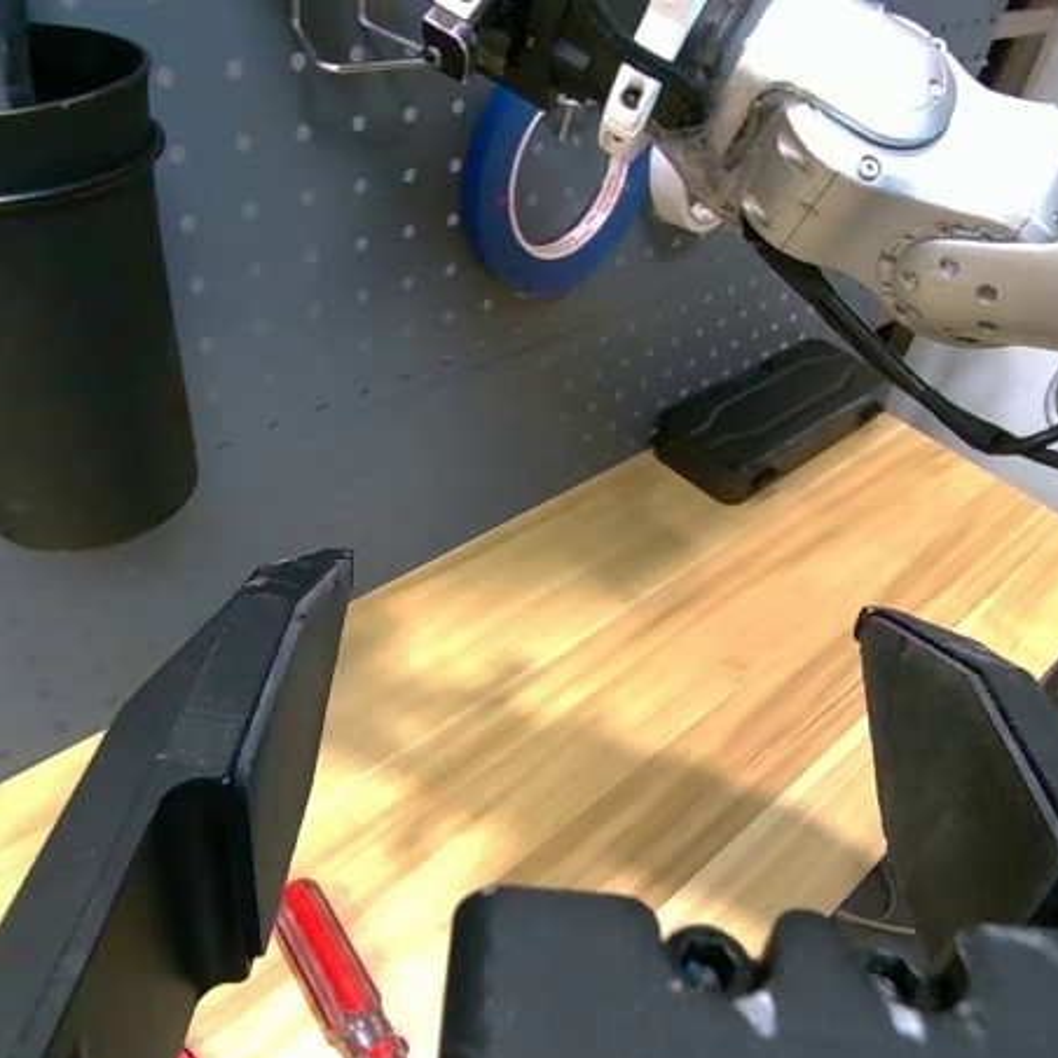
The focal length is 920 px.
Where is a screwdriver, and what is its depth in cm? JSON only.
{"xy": [317, 949], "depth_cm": 37.5}
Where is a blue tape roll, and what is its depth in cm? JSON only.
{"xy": [537, 268], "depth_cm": 44.8}
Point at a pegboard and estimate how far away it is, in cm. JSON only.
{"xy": [385, 403], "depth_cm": 44.5}
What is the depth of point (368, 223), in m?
0.379
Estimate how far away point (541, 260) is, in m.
0.447
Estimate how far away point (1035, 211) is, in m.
0.223
